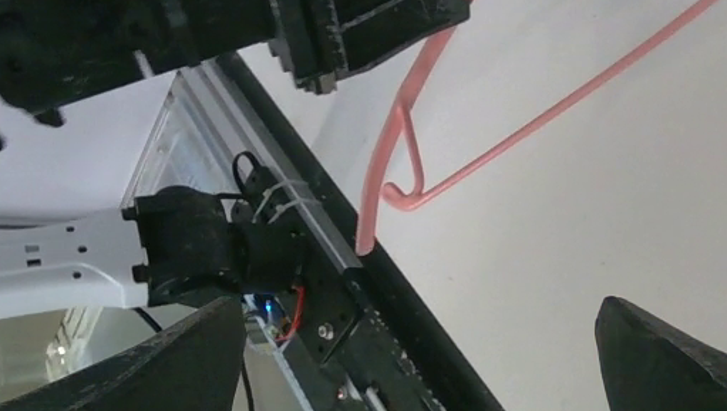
The range from the camera to the point at x=391, y=14 is 29.8 cm.
When the point at x=372, y=83 and the point at x=80, y=125 are compared by distance to the camera, the closer is the point at x=372, y=83.
Of the two, the point at x=90, y=376 and the point at x=177, y=100, the one nearest the camera is the point at x=90, y=376.
The depth at the point at x=168, y=206 is 47.6 cm.
The depth of the point at x=356, y=128 is 52.8 cm.
